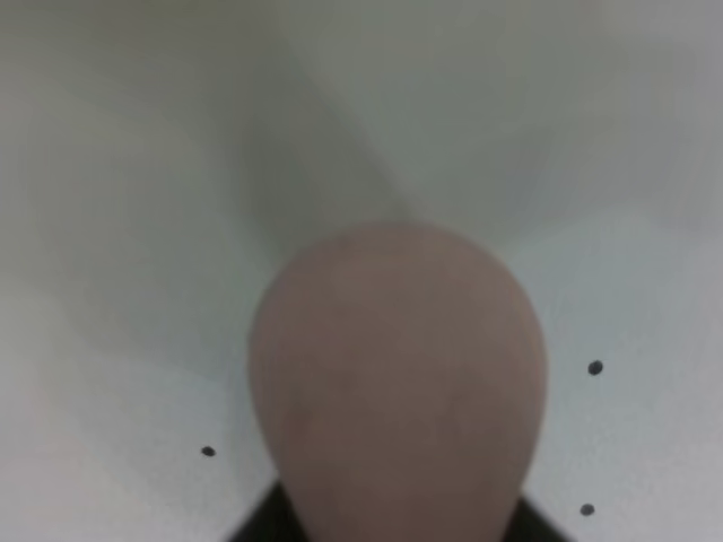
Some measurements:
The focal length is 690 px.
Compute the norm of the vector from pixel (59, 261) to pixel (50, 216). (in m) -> Approximately 0.008 m.
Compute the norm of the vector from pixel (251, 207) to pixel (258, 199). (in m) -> Approximately 0.002 m.
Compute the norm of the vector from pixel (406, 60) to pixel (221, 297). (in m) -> Approximately 0.049 m.
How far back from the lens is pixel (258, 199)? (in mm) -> It's roughly 112 mm from the lens.
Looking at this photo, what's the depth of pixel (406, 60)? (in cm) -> 10.4 cm from the camera.
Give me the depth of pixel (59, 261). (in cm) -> Looks like 11.5 cm.
